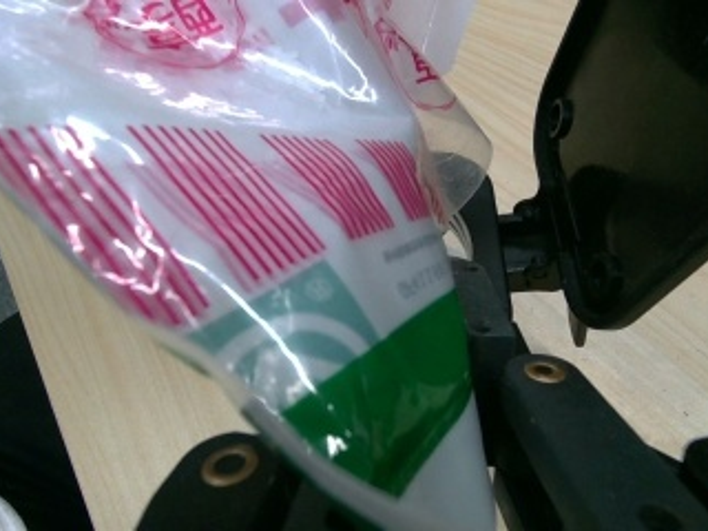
<question>Okay, the surface at (487, 228) versus the surface at (410, 359): which one's closer to the camera?</question>
<answer>surface at (410, 359)</answer>
<question>Give the depth of the surface at (598, 60) relative to the camera. In millimetres, please. Just the number.</question>
<answer>105</answer>
<question>Depth reading at the surface at (518, 169)? In millimetres, please. Just the number.</question>
<answer>246</answer>
<question>Estimate the distance between the camera and the surface at (569, 430). In millimetres, please. Just the number.</question>
<answer>59</answer>
<question>Quick one: depth of the surface at (14, 306)? In millimetres, please. Just the number.</question>
<answer>1070</answer>
<question>Give an estimate of the distance between the surface at (423, 423) and the surface at (410, 359). In millimetres, please. Just the number.</question>
<answer>9</answer>
